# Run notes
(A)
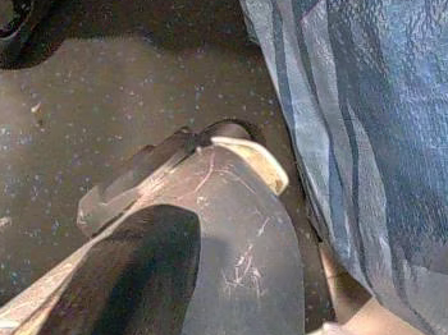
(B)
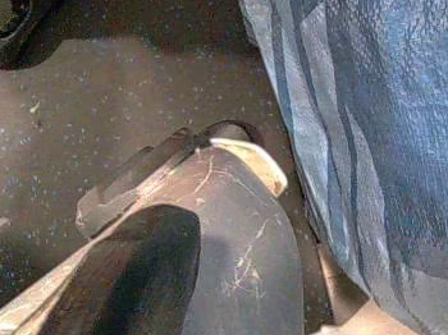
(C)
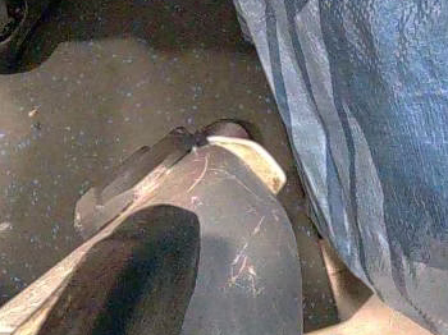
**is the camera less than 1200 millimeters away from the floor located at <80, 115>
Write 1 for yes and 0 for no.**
1

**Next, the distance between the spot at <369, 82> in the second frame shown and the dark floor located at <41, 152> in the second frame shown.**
524 millimeters.

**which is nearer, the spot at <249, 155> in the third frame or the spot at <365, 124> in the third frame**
The spot at <365, 124> in the third frame.

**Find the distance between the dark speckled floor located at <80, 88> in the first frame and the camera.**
637 millimeters.

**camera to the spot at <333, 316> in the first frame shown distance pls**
669 millimeters.

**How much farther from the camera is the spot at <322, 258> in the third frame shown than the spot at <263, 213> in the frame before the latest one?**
451 millimeters.

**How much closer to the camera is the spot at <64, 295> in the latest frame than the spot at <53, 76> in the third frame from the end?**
565 millimeters.

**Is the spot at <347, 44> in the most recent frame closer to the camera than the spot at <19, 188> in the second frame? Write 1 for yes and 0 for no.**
1

